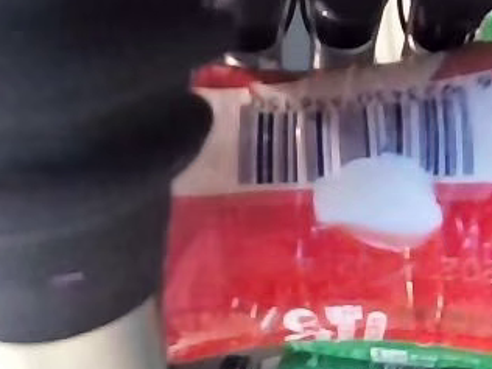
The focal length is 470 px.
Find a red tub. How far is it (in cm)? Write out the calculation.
Position in the image: (376, 223)
Endpoints: (361, 69), (369, 338)
Apparent span = sqrt((369 - 361)**2 + (338 - 69)**2) = 269 px
True span ~ 5.6 cm
Depth = focal length * true span / apparent span = 470 * 5.6 / 269 = 9.8 cm
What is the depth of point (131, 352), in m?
0.07
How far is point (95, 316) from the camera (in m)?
0.07
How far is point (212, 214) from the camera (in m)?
0.09
